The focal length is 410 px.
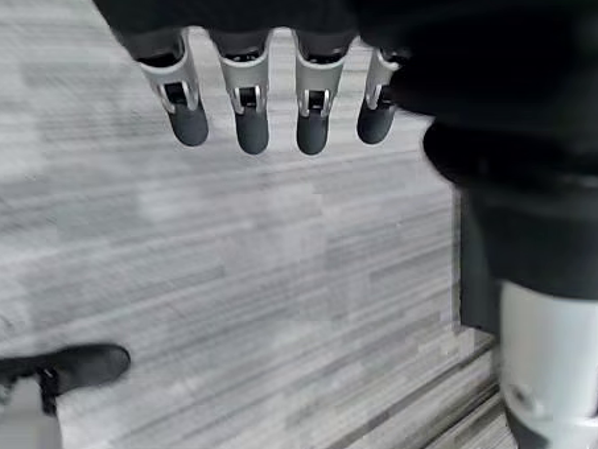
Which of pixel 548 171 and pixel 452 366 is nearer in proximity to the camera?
pixel 548 171

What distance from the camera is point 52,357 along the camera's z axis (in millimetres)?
569

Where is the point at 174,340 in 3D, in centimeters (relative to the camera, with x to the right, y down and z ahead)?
(-20.1, 18.7, 66.7)

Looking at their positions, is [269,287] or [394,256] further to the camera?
[394,256]

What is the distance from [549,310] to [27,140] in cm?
61.7

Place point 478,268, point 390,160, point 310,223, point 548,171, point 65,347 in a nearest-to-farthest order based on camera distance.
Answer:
point 548,171, point 65,347, point 310,223, point 390,160, point 478,268

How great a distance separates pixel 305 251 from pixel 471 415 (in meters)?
0.868

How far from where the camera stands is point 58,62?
0.545 m

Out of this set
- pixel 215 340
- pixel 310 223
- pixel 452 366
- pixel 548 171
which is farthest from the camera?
pixel 452 366

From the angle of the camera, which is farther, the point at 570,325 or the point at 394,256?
the point at 394,256

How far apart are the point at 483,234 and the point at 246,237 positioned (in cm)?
66.3

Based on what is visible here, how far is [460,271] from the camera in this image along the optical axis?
3.647ft

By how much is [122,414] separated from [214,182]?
1.259 feet

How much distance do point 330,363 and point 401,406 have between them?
12.09 inches

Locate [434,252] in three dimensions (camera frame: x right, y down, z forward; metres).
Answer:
(0.345, 0.072, 1.040)

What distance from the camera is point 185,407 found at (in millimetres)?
689

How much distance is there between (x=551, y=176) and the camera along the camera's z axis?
0.181ft

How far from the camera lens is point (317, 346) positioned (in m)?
0.845

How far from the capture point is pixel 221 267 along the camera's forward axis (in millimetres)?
699

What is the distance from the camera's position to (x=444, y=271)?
1075 millimetres

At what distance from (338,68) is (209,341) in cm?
64.6

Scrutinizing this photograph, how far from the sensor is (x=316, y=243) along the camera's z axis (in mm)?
812

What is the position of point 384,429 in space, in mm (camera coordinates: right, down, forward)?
(213, 511, 1008)
